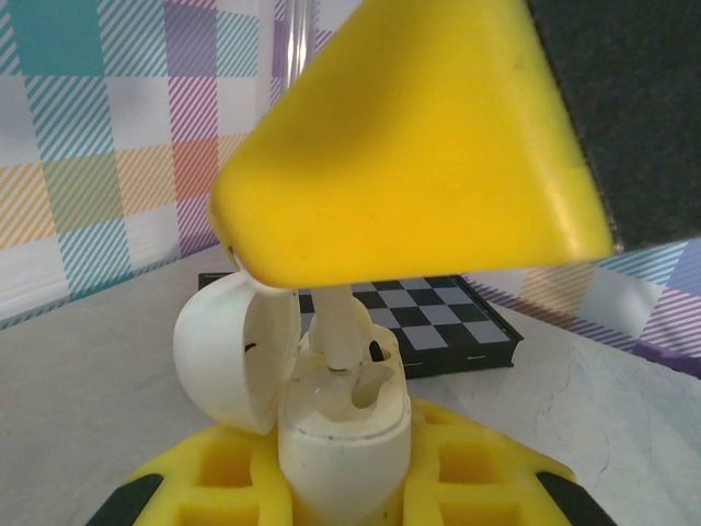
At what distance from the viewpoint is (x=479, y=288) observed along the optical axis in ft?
2.413

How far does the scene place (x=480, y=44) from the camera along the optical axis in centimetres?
3.4

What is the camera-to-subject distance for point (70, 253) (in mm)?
530

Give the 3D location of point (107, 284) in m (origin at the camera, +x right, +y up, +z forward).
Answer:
(-0.326, -0.027, 0.589)

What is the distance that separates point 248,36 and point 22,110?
352mm

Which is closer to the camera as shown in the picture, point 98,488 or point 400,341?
point 98,488

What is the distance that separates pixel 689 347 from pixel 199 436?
2.428 ft

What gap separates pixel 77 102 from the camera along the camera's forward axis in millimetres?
484

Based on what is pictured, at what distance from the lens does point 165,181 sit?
24.45 inches

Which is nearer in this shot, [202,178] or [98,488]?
[98,488]

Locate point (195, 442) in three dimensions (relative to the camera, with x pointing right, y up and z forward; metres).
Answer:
(-0.024, -0.028, 0.068)

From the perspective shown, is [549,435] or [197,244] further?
[197,244]

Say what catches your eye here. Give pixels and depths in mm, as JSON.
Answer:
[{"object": "black chessboard", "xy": [438, 319], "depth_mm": 512}, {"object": "white charging case", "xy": [345, 434], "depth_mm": 56}]

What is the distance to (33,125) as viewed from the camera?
0.453 meters

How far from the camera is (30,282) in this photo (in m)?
0.498

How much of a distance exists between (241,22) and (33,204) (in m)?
0.396

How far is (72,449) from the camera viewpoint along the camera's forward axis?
34.7 centimetres

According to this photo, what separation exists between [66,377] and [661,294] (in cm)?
74.1
